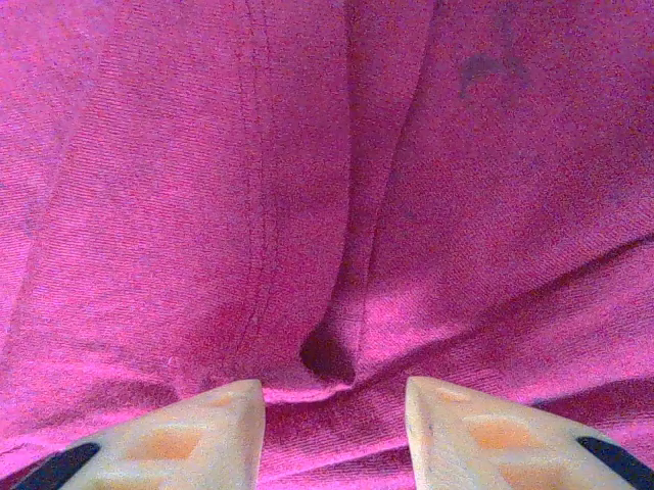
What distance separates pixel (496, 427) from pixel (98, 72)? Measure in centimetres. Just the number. 11.9
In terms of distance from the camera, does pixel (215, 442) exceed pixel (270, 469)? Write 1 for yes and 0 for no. 0
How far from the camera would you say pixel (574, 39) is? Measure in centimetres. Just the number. 8.8
